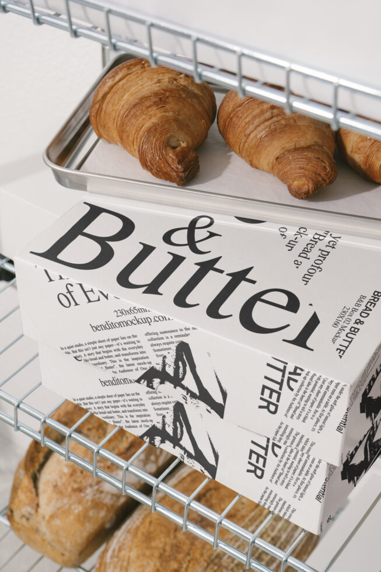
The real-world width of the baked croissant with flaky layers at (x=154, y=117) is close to eighty-five millimetres.
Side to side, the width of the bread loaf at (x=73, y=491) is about one hundred six millimetres.
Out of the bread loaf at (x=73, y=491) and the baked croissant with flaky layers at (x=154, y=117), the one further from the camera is the bread loaf.
